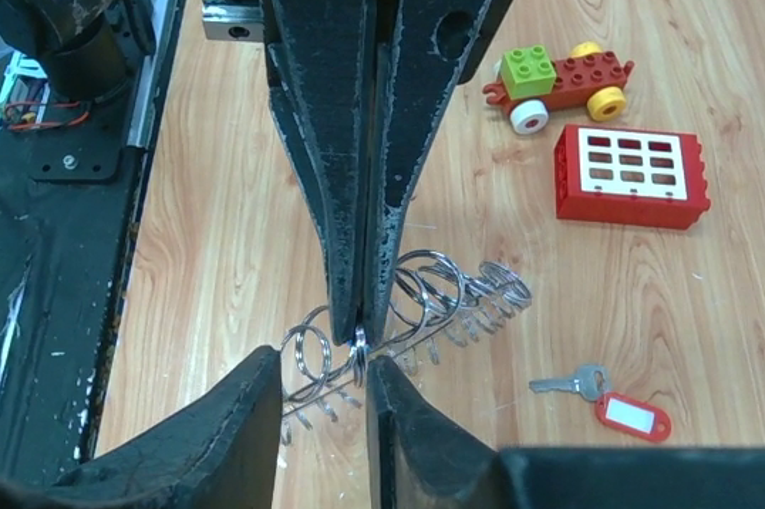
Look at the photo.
Should the gripper head left in the camera's view if it wants to get sideways closer to the red block located at column 630, row 181?
no
In the camera's view, which way, left or right, should the red block located at column 630, row 181 be pushed to move it toward the gripper?
left
If the camera wanted to lean toward the red-tagged key located at column 630, row 415, which way would it lean, right or left?
right
